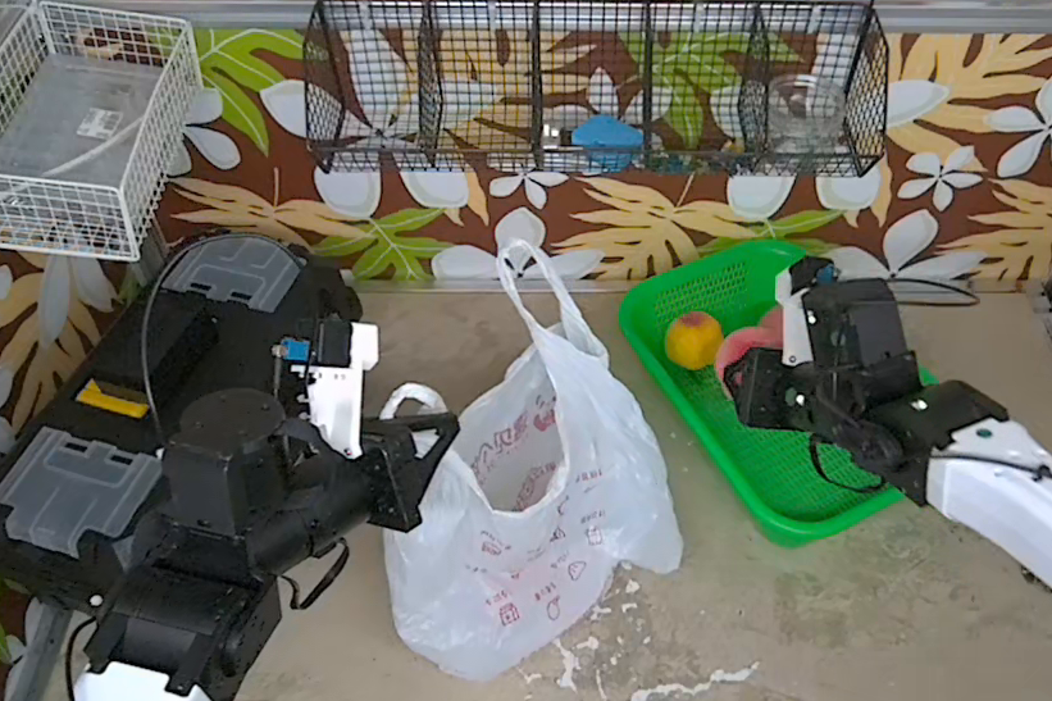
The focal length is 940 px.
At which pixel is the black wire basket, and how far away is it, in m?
(483, 68), 0.987 m
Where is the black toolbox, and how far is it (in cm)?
(232, 306), 96.9 cm
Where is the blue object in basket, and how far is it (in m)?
(608, 142), 0.966 m
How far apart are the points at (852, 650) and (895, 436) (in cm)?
38.3
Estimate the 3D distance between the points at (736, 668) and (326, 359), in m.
0.529
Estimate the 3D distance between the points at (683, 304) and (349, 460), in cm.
59.8
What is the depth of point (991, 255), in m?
1.238
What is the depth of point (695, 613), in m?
0.945
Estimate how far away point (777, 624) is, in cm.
94.0
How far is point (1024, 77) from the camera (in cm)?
103.3
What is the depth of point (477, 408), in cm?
82.8
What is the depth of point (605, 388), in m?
0.862
